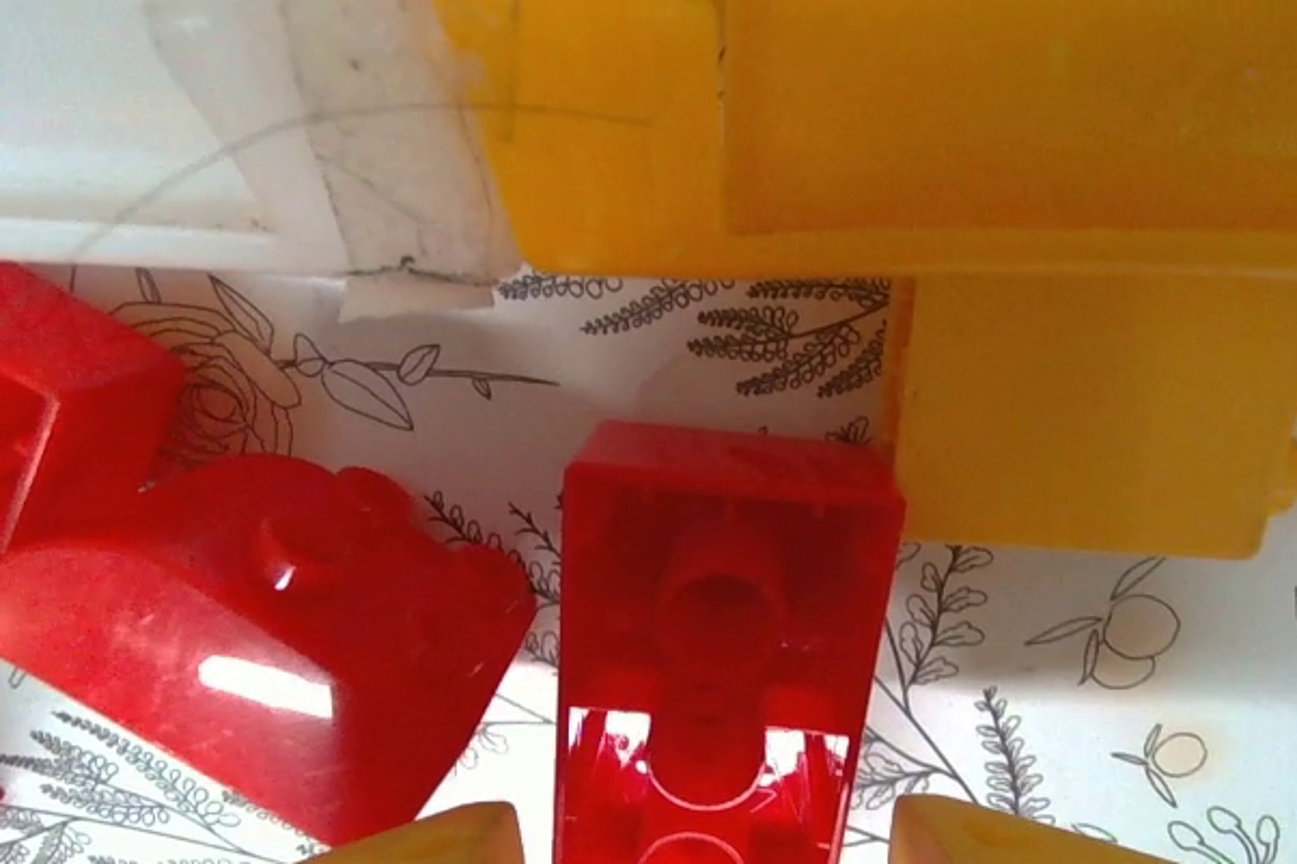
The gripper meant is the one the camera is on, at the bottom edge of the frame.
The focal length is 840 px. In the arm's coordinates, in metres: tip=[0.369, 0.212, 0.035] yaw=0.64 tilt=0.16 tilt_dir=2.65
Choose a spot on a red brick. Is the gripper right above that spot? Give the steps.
Red brick: pixel (722, 733)
Spot straight below the gripper: (706, 836)
Offset right in the image ≈ 0.002 m
Offset up in the image ≈ 0.014 m
Image right, in the arm's axes = (cos(yaw), sin(yaw)) = (cos(0.64), sin(0.64)) = (0.802, 0.597)
Image up, in the arm's axes = (-sin(yaw), cos(yaw)) = (-0.597, 0.802)
Move = offset right × image right + offset up × image up = 0.002 × (0.802, 0.597) + 0.014 × (-0.597, 0.802) = (-0.007, 0.012) m
New position = tip + move = (0.369, 0.212) + (-0.007, 0.012) = (0.362, 0.224) m
Length of the move = √((-0.007)² + 0.012²) = 0.014 m
Lined up (within 0.02 m)? 0.014 < 0.02, so yes
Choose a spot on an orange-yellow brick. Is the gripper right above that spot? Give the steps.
Orange-yellow brick: pixel (1099, 410)
Spot straight below the gripper: (706, 836)
Offset right in the image ≈ 0.039 m
Offset up in the image ≈ 0.047 m
Image right, in the arm's axes = (cos(yaw), sin(yaw)) = (cos(0.64), sin(0.64)) = (0.802, 0.597)
Image up, in the arm's axes = (-sin(yaw), cos(yaw)) = (-0.597, 0.802)
Move = offset right × image right + offset up × image up = 0.039 × (0.802, 0.597) + 0.047 × (-0.597, 0.802) = (0.003, 0.061) m
New position = tip + move = (0.369, 0.212) + (0.003, 0.061) = (0.372, 0.273) m
Length of the move = √(0.003² + 0.061²) = 0.061 m
Lined up (within 0.02 m)? 0.061 ≥ 0.02, so no
